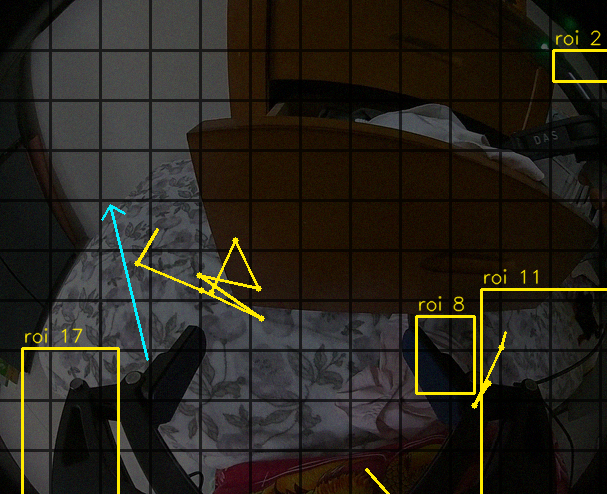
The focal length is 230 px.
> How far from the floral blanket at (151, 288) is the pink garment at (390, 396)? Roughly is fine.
39 cm
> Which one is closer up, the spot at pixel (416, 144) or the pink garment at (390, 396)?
Going with the spot at pixel (416, 144).
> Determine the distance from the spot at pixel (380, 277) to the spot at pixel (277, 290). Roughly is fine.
Roughly 8 cm in a straight line.
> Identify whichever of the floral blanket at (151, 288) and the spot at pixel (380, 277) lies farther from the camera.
That would be the floral blanket at (151, 288).
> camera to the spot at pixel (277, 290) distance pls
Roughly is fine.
Close to 18 cm.
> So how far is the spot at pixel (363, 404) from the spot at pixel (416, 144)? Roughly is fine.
The distance is about 25 cm.
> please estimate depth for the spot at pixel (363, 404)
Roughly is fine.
About 22 cm from the camera.
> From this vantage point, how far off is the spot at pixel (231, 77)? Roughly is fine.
Approximately 20 cm.
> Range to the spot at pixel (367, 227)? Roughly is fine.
13 cm, roughly.
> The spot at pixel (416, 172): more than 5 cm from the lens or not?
Yes
